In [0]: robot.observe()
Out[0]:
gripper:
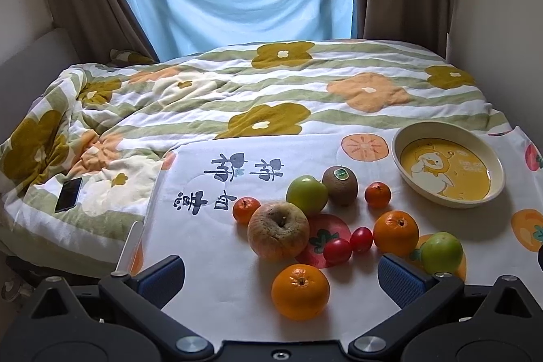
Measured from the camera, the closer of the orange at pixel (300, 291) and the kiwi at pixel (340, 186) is the orange.
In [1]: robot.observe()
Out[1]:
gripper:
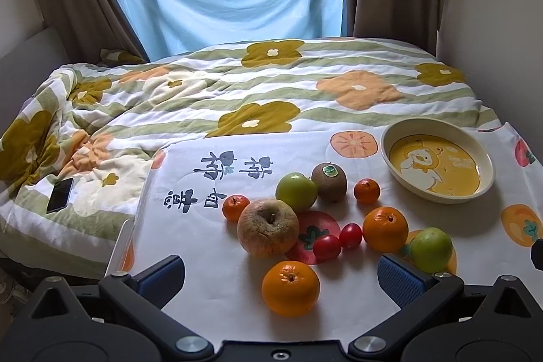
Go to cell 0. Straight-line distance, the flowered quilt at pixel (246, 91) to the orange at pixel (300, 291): 927 mm.
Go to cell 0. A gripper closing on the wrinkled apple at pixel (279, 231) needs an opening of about 69 mm.
